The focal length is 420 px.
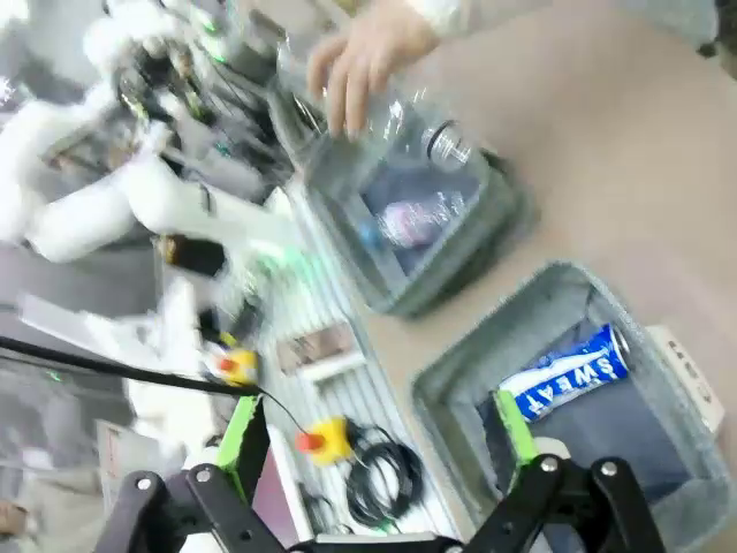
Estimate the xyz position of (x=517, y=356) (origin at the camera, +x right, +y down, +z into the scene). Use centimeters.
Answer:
(16.1, 7.7, 42.7)

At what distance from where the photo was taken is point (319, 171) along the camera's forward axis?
63.6 cm

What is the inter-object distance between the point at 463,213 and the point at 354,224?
274 mm

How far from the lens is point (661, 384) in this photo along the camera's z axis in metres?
0.309

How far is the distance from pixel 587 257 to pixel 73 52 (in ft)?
20.039

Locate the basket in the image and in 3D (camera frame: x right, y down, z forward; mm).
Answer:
(455, 369), at (93, 89, 433)

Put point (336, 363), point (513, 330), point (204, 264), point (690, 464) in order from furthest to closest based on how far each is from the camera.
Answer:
point (204, 264) > point (336, 363) > point (513, 330) > point (690, 464)

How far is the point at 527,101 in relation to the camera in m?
0.498

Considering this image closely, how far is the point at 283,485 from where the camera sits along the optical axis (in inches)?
30.05

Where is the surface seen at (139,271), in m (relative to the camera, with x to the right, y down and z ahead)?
(-2.194, -0.140, 3.566)

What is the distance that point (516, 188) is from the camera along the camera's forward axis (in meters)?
0.484

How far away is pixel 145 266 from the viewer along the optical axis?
3631mm

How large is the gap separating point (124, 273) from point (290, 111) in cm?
333.7

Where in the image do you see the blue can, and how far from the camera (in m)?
[564, 373], 0.342 m

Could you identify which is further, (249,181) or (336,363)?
(249,181)

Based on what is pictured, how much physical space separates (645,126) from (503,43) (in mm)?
273

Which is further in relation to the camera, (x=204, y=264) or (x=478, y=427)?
(x=204, y=264)

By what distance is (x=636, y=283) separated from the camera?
14.30 inches

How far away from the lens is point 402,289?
457 millimetres
